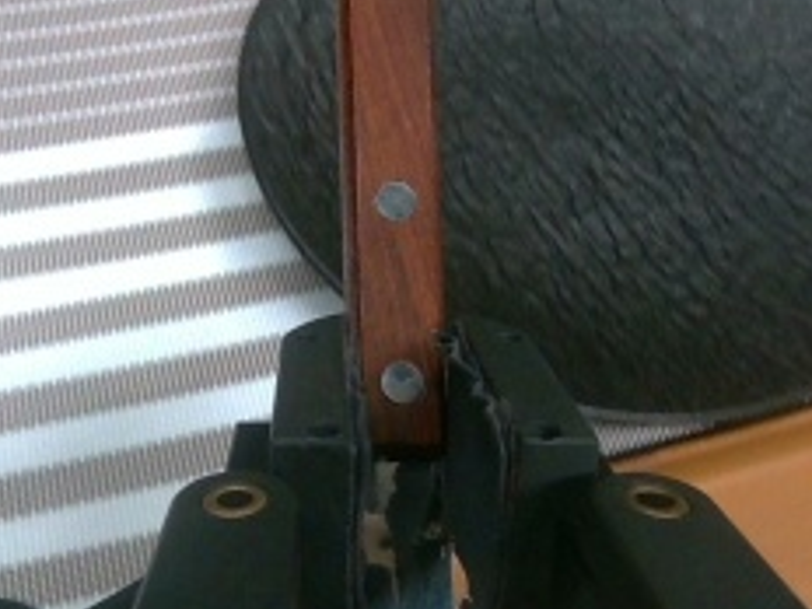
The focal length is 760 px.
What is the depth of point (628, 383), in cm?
19.2
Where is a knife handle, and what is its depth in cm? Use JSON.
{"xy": [390, 166], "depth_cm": 9.7}
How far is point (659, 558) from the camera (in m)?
0.064
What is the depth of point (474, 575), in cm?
8.3
